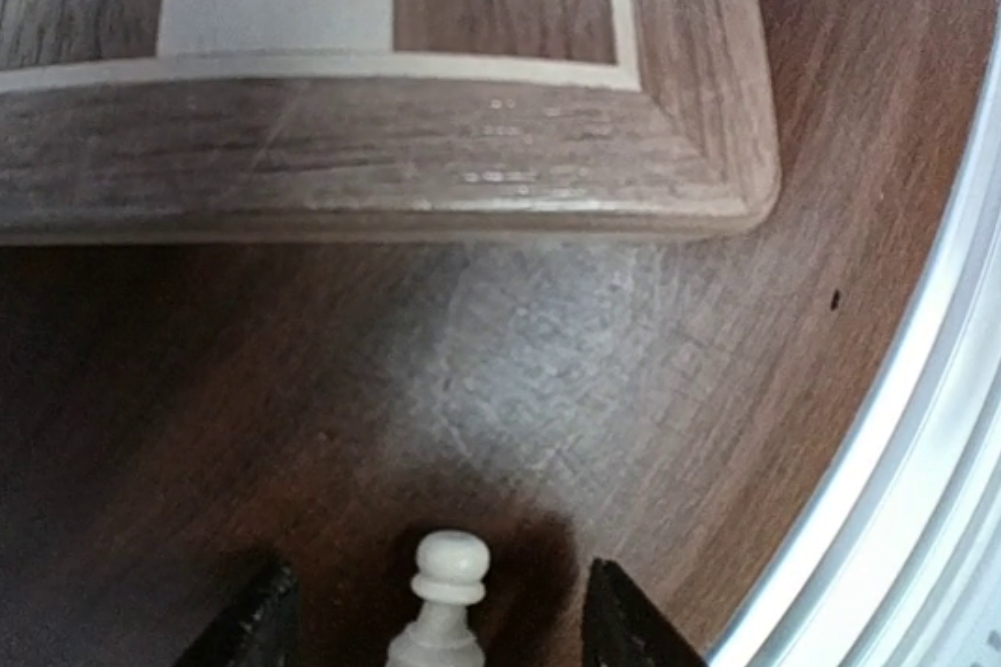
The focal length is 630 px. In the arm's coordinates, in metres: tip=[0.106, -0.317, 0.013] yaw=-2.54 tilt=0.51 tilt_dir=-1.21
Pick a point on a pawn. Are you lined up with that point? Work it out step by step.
Pawn: pixel (434, 660)
Spot straight below the gripper: (444, 593)
Offset right in the image: about -0.002 m
Offset up in the image: about -0.011 m
Image right, in the arm's axes = (cos(yaw), sin(yaw)) = (cos(-2.54), sin(-2.54)) = (-0.824, -0.566)
Image up, in the arm's axes = (-sin(yaw), cos(yaw)) = (0.566, -0.824)
Move = offset right * image right + offset up * image up = -0.002 * (-0.824, -0.566) + (-0.011) * (0.566, -0.824) = (-0.005, 0.010) m
Goal = tip + move = (0.106, -0.317) + (-0.005, 0.010) = (0.101, -0.307) m
Distance to move = sqrt((-0.005)^2 + 0.010^2) = 0.011 m
Lined up (within 0.02 m)? 0.011 < 0.02, so yes
